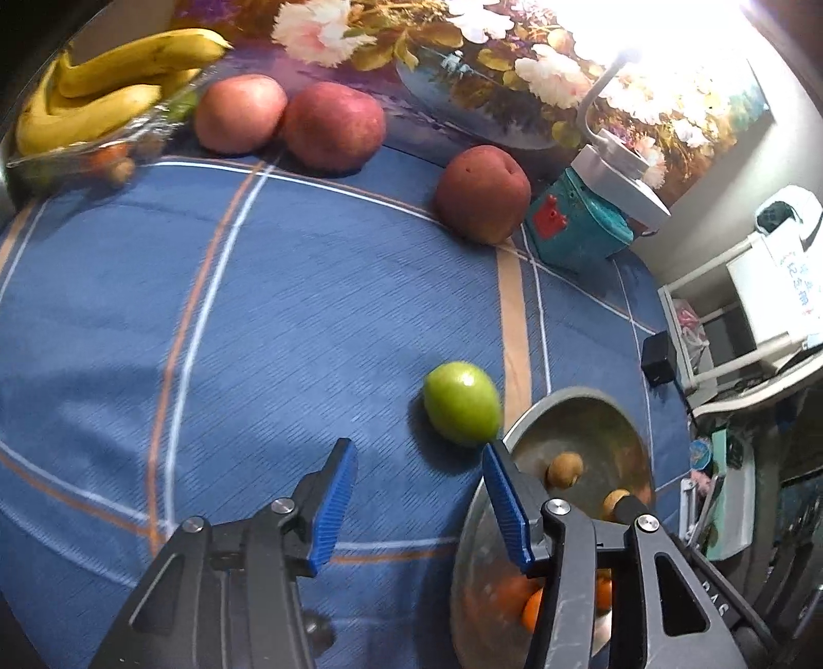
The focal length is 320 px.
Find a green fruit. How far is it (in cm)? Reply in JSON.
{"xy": [462, 403], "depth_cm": 15.8}
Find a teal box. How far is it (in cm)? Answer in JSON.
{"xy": [576, 226], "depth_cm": 24.1}
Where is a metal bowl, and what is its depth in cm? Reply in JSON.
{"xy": [566, 406], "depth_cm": 19.8}
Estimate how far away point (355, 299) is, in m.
0.180
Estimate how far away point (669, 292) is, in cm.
48.8
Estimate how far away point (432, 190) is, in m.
0.246
